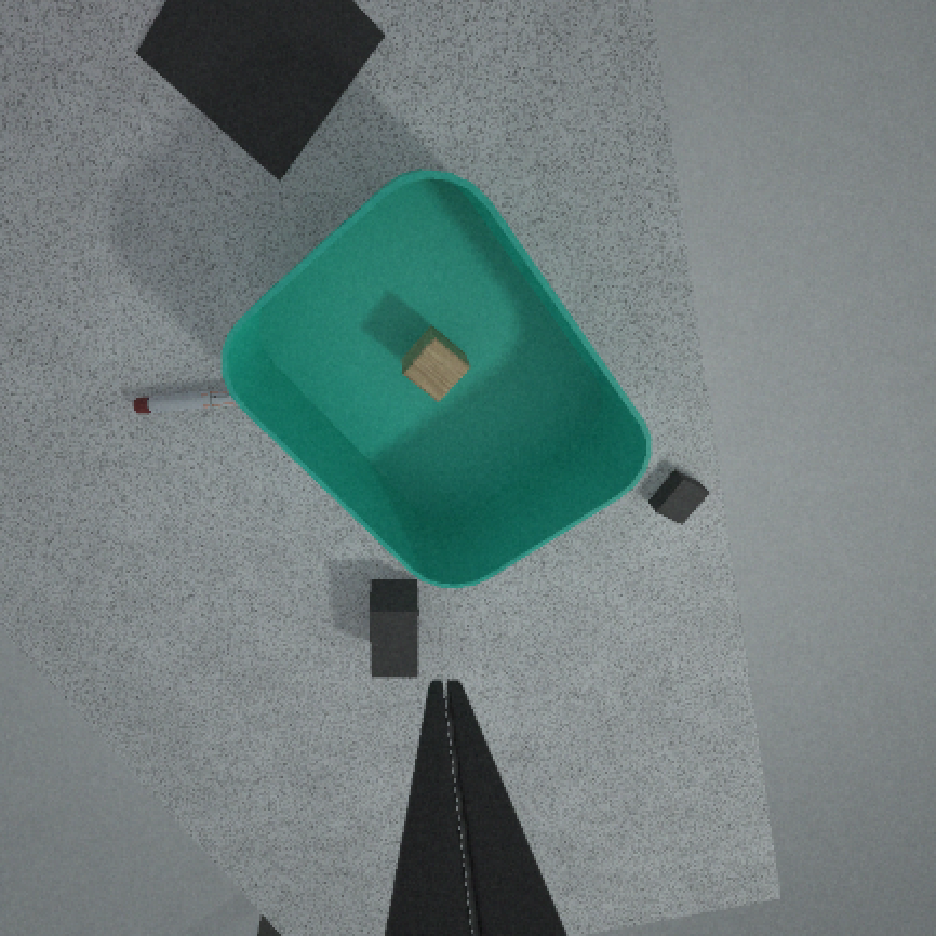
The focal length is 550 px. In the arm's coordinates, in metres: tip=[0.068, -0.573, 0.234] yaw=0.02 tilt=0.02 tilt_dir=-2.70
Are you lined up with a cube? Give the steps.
Cube: at (435, 364)
Where the gripper would land: (407, 296)
Error right in the picture: about 0.017 m
Error up in the picture: about -0.034 m
Picture right, in the arm's axes = (cos(yaw), sin(yaw)) = (cos(0.02), sin(0.02)) = (1.000, 0.020)
Picture up, in the arm's axes = (-sin(yaw), cos(yaw)) = (-0.020, 1.000)
Move = error right * picture right + error up * picture up = 0.017 * (1.000, 0.020) + (-0.034) * (-0.020, 1.000) = (0.018, -0.034) m
Target = tip + move = (0.068, -0.573) + (0.018, -0.034) = (0.086, -0.607) m
Length of the move = sqrt(0.018^2 + (-0.034)^2) = 0.038 m
Lined up (within 0.02 m)? 0.038 >= 0.02, so no
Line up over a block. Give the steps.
Block: at (677, 498)
Where the gripper would land: (407, 296)
Error right in the picture: about 0.200 m
Error up in the picture: about -0.141 m
Picture right, in the arm's axes = (cos(yaw), sin(yaw)) = (cos(0.02), sin(0.02)) = (1.000, 0.020)
Picture up, in the arm's axes = (-sin(yaw), cos(yaw)) = (-0.020, 1.000)
Move = error right * picture right + error up * picture up = 0.200 * (1.000, 0.020) + (-0.141) * (-0.020, 1.000) = (0.203, -0.137) m
Target = tip + move = (0.068, -0.573) + (0.203, -0.137) = (0.271, -0.710) m
Length of the move = sqrt(0.203^2 + (-0.137)^2) = 0.245 m
Lined up before the move (within 0.02 m)? 0.245 >= 0.02, so no
